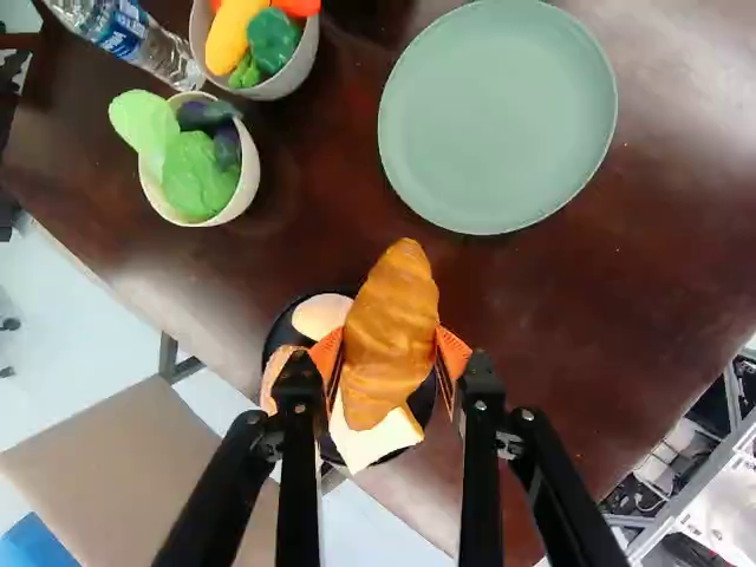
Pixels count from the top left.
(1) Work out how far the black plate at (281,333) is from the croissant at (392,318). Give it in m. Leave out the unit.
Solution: 0.287
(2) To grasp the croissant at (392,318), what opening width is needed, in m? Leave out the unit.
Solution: 0.059
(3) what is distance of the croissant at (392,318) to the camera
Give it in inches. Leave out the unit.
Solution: 6.8
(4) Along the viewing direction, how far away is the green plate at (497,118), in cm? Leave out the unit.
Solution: 32.3
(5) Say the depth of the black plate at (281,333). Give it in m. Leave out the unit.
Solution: 0.409
